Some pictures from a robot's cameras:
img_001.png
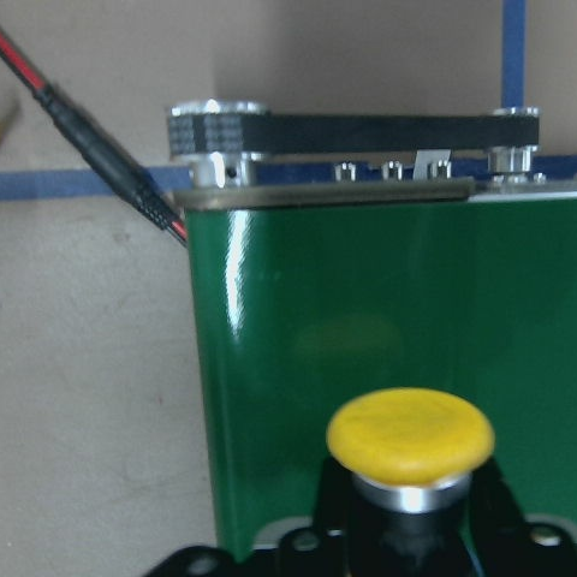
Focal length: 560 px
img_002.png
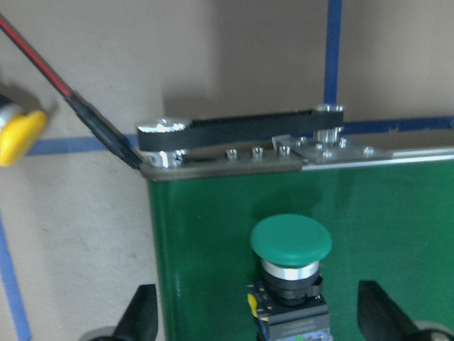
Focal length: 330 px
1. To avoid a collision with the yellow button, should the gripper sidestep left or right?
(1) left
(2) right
(2) right
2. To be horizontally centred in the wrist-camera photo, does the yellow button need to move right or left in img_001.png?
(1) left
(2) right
(1) left
